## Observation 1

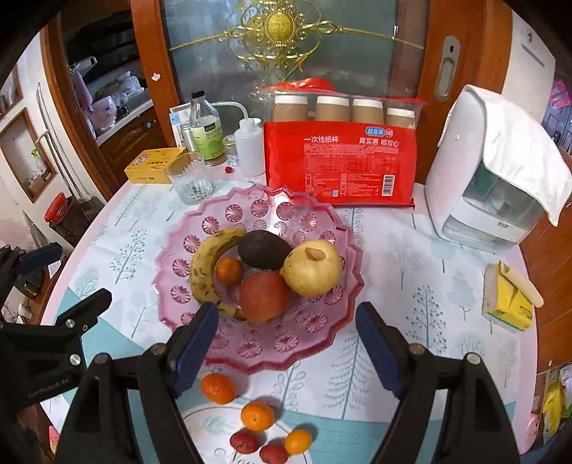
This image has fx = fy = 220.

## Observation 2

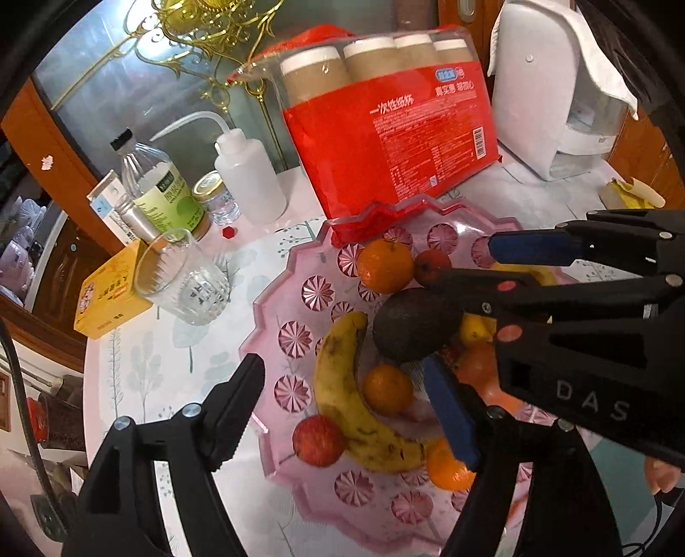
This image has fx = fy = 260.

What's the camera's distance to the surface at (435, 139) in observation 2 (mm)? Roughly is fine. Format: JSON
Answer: {"answer_mm": 231}
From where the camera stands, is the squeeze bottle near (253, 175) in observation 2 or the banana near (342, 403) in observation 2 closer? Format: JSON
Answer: {"answer": "banana"}
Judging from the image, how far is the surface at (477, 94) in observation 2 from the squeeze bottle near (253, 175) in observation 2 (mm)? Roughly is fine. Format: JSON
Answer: {"answer_mm": 293}
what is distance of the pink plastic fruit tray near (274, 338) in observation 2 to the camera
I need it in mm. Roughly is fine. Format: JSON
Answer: {"answer_mm": 192}
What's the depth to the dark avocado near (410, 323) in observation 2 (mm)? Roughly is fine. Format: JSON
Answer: {"answer_mm": 184}
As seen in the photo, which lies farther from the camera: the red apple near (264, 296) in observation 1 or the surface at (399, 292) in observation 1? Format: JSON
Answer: {"answer": "surface at (399, 292) in observation 1"}
